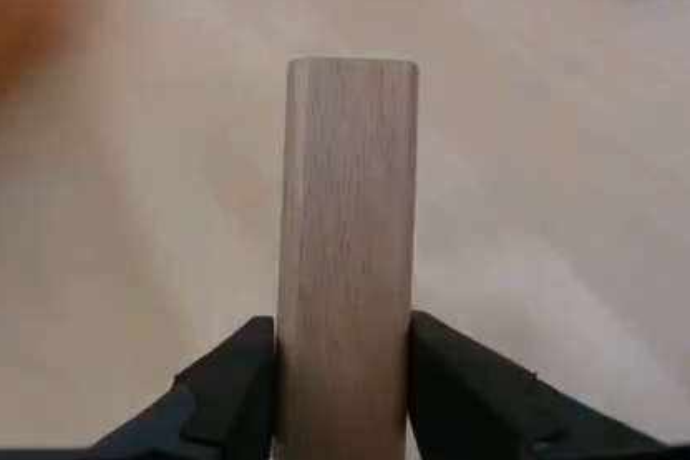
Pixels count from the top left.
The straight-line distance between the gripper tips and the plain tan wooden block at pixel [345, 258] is 0.8 inches.
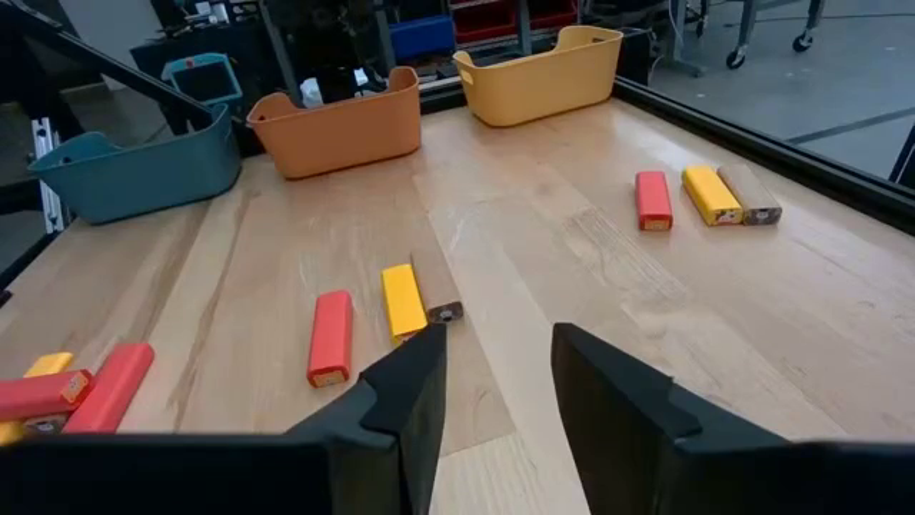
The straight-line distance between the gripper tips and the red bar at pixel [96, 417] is 11.3 inches.
